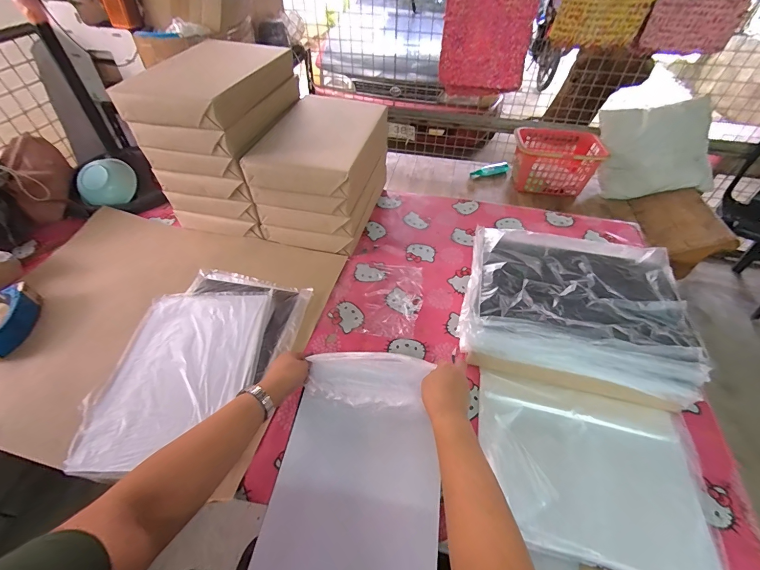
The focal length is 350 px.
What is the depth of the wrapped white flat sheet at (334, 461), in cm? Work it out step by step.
Opposite edges: (344, 353), (344, 569)
Real span ≈ 34.3 cm
Span in pixels = 569 - 353 = 216 px
Distance from the camera = focal length × real span / span in pixels = 350 × 34.3 / 216 = 55.6 cm
